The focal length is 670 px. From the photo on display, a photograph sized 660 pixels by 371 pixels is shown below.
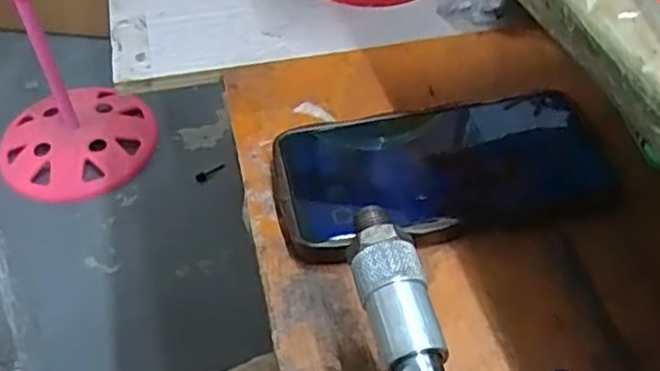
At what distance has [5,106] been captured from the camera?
4.812 feet

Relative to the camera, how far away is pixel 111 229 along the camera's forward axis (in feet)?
4.018

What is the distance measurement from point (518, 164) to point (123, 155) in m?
1.082

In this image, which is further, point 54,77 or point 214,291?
point 54,77

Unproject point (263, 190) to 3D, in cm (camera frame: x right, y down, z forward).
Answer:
(-3.4, 0.3, 34.2)

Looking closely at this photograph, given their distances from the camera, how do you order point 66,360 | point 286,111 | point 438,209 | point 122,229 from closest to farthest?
point 438,209, point 286,111, point 66,360, point 122,229

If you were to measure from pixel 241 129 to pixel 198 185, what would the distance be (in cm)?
92.6

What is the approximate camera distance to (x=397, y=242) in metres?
0.230

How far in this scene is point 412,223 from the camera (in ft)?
1.025

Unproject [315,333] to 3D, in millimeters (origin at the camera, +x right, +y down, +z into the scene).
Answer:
(-6, 64, 291)

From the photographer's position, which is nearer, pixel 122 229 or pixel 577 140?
pixel 577 140

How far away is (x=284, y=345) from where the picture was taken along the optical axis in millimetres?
287

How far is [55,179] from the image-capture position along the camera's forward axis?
50.43 inches

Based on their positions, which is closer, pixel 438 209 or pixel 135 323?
pixel 438 209

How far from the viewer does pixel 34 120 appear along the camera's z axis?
4.360 ft

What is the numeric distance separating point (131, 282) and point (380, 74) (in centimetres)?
87.7

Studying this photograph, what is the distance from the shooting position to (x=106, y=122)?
1.328 m

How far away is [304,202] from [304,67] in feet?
0.379

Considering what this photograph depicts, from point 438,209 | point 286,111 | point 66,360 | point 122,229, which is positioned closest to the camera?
point 438,209

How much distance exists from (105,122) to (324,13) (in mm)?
997

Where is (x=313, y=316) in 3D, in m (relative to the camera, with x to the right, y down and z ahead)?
(-0.007, 0.058, 0.296)

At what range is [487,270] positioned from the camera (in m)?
0.309
